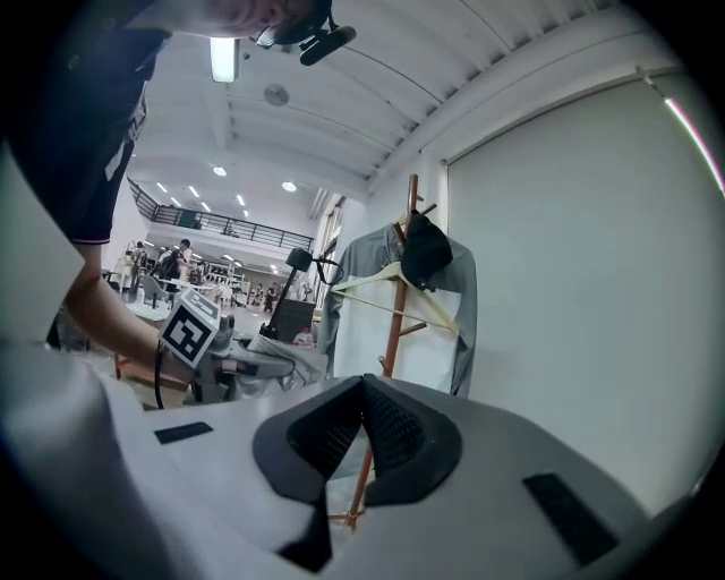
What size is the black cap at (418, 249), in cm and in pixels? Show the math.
Actual size ≈ 13.6 cm
Endpoints: (406, 237), (440, 271)
Apparent size = sqrt((440 - 406)^2 + (271 - 237)^2) = 48 px
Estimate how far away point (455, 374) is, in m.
0.452
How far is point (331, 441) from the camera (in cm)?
7.2
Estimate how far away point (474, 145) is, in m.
0.969
